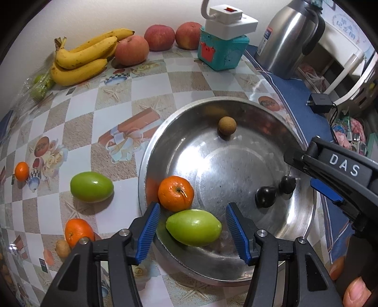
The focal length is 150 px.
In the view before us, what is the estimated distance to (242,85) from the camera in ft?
0.77

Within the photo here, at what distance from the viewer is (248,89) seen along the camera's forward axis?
0.769 ft

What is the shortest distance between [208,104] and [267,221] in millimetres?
171

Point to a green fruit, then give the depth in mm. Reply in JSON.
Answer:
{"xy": [194, 227], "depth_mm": 121}

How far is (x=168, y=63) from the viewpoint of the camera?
0.769 ft

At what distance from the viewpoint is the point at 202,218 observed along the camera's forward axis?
126 millimetres

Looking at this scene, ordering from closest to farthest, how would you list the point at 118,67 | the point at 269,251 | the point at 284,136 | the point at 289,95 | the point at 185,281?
1. the point at 269,251
2. the point at 185,281
3. the point at 284,136
4. the point at 118,67
5. the point at 289,95

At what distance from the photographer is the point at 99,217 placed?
142mm

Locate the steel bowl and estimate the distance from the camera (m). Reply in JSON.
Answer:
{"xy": [306, 213], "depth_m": 0.146}

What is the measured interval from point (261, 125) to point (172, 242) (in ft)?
0.63

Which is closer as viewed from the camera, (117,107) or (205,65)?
(117,107)

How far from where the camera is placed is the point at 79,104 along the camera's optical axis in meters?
0.18

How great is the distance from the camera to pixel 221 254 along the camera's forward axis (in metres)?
0.14

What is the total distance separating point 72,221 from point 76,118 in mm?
166

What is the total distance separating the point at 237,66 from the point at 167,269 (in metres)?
0.39

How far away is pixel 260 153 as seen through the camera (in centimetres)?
19.2

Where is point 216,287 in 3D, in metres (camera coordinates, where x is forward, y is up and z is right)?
(0.130, -0.149, 0.030)

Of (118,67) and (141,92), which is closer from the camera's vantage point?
(141,92)

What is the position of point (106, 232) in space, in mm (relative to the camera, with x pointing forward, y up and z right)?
(138, -79, -101)
